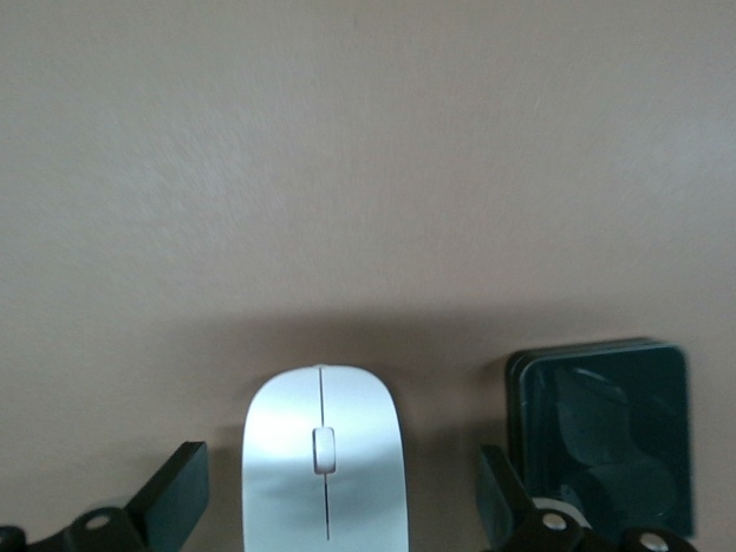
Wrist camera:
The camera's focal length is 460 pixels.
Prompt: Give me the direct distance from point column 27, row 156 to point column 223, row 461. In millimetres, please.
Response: ~134 mm

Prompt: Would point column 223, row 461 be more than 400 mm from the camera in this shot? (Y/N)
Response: N

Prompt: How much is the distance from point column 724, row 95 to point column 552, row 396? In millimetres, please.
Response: ~151 mm

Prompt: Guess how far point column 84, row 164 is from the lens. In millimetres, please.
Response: ~168 mm

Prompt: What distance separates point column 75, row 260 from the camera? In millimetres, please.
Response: ~169 mm

